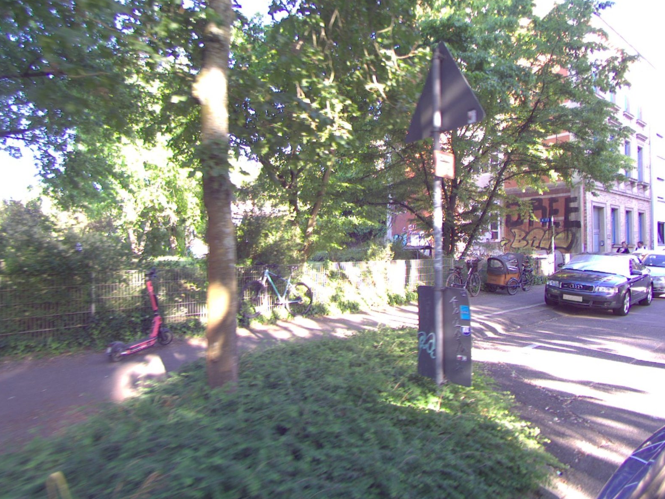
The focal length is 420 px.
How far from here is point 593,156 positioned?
13723 millimetres

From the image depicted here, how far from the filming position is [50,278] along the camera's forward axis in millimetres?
6032

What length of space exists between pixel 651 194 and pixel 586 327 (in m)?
22.1

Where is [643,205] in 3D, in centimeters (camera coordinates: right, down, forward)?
(1750, -240, 2519)

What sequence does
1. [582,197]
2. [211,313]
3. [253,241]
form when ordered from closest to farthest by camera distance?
[211,313] < [253,241] < [582,197]

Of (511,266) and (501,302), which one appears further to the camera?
(511,266)

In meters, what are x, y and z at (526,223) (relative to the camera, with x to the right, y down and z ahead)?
(9.52, -1.22, 21.60)

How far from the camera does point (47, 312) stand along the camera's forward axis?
6.18m

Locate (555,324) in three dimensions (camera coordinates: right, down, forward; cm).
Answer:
(468, 152, 926)

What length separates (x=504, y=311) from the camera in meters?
10.2

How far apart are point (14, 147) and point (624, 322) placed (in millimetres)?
18993

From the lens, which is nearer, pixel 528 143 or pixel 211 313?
pixel 211 313

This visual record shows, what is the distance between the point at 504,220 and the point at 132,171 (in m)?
22.5

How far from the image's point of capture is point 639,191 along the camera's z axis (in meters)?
24.4

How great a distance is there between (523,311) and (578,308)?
2120mm

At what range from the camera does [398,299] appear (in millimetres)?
11141

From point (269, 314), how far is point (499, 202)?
13818 mm

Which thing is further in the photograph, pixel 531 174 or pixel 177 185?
pixel 177 185

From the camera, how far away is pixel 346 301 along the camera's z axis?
9.91 m

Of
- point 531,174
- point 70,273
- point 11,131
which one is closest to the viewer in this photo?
point 70,273

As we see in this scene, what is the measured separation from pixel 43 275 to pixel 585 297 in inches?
447

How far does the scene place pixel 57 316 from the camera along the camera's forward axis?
20.9ft

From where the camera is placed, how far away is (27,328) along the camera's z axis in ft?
20.4
